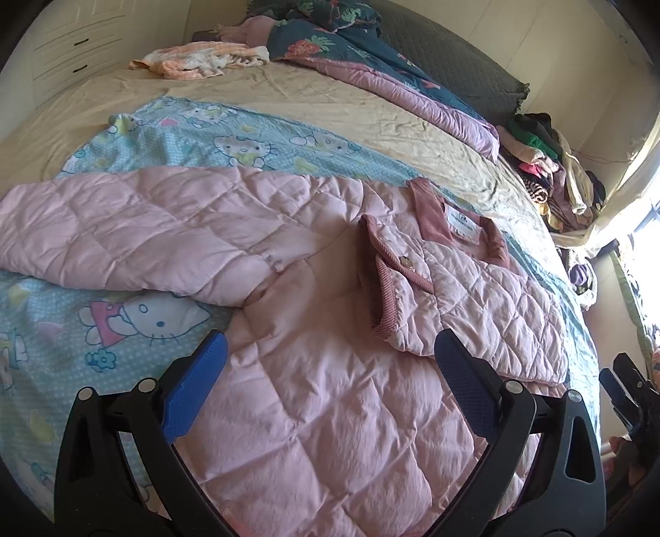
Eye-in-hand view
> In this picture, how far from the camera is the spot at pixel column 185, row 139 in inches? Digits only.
12.7
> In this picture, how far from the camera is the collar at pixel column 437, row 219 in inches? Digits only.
13.9
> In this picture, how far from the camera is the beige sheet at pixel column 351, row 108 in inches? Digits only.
26.3
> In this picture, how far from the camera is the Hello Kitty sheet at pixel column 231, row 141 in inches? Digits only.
14.2
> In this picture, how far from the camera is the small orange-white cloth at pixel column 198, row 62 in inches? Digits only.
21.3
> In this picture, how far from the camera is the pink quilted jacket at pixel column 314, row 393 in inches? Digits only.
6.4
